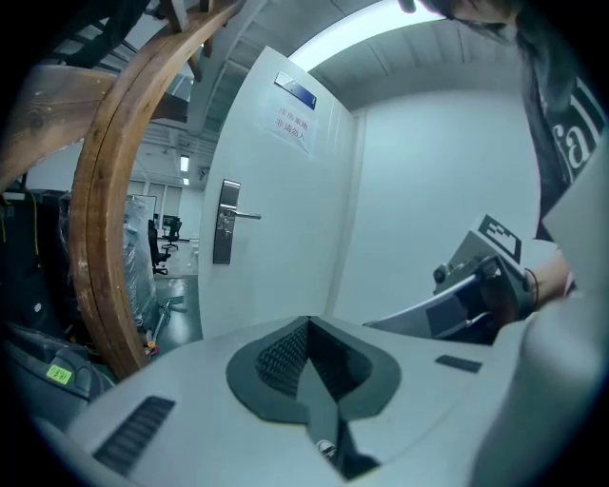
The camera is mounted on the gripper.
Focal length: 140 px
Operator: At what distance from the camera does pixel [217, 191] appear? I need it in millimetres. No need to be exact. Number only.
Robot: 482
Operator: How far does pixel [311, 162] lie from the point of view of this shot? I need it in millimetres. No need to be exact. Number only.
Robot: 748
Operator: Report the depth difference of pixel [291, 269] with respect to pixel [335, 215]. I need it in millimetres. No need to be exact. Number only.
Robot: -165
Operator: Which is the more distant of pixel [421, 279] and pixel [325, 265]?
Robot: pixel [325, 265]
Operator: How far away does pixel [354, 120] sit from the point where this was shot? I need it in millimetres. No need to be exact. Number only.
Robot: 935
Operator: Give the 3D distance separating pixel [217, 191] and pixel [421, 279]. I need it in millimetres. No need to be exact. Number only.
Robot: 1115
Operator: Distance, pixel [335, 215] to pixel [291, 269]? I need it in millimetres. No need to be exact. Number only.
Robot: 473
